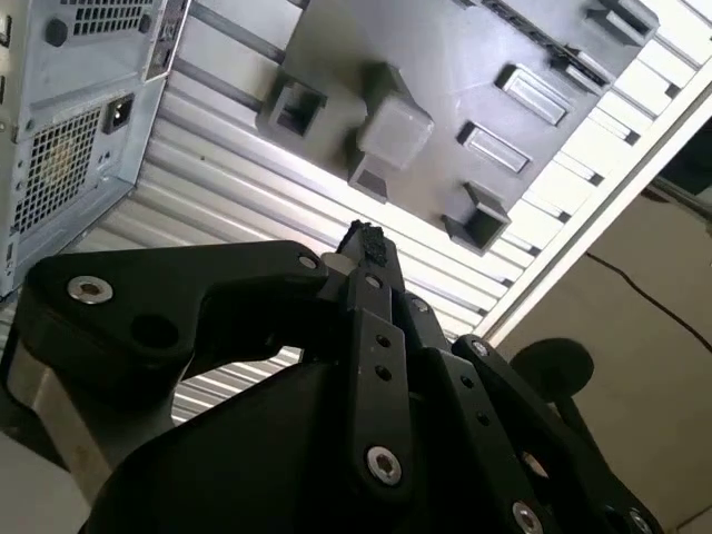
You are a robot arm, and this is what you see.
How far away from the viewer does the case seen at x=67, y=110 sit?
20.2 cm
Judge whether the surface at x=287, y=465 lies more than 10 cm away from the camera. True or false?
False
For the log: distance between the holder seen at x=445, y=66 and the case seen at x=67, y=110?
23.6 cm
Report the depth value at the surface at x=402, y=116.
19.7 cm
